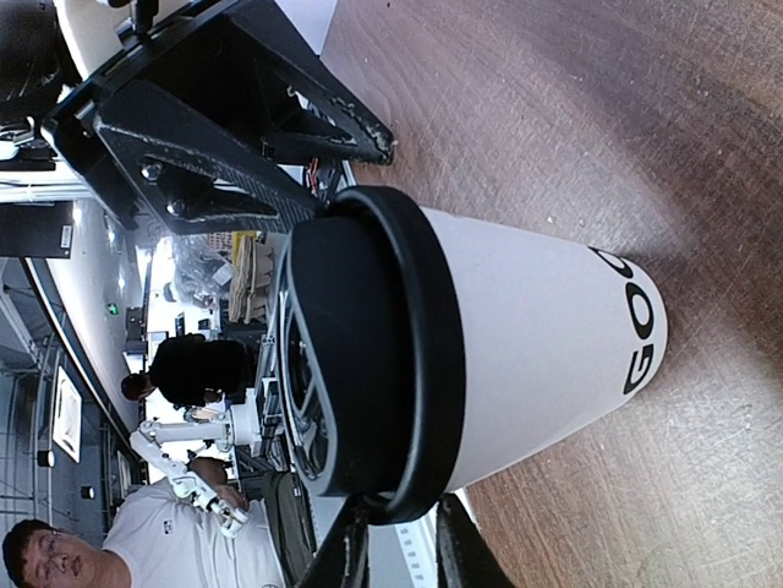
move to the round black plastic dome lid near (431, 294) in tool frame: Right 4 millimetres, up 56 millimetres, forward 6 millimetres.
